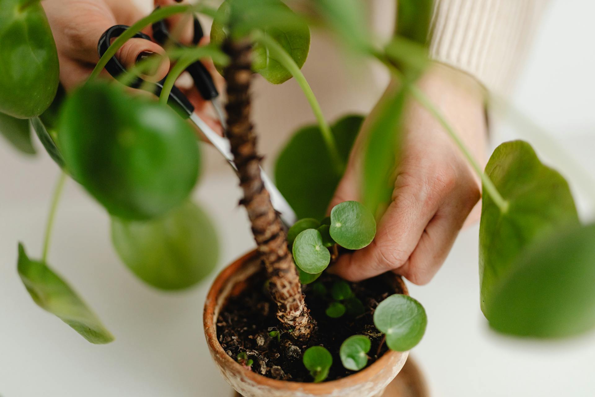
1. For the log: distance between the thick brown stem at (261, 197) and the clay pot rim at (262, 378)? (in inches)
3.5
